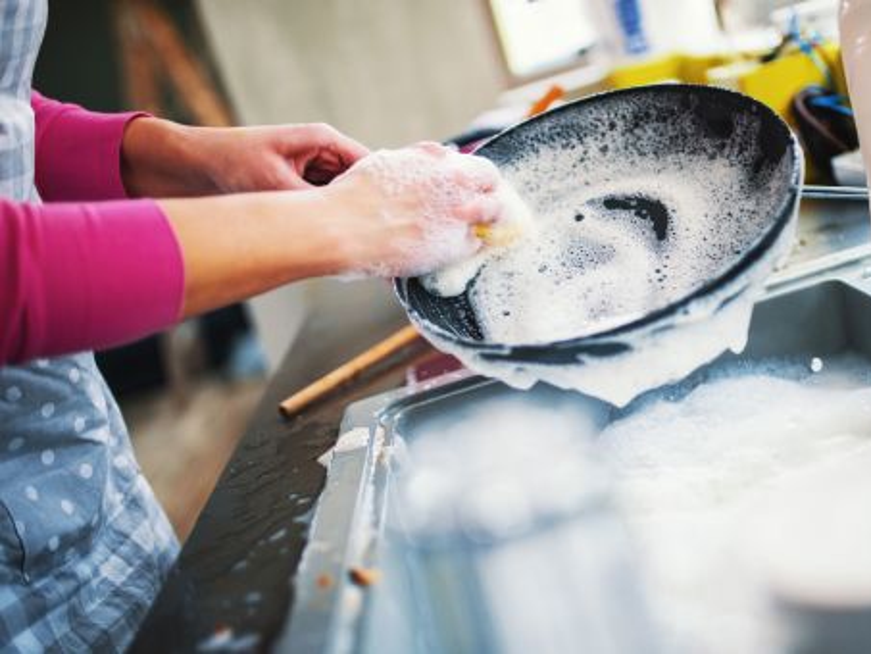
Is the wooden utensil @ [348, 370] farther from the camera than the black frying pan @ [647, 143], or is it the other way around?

The wooden utensil

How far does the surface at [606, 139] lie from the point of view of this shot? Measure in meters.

About 0.908 metres

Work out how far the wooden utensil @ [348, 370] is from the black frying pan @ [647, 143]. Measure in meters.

About 0.326 metres

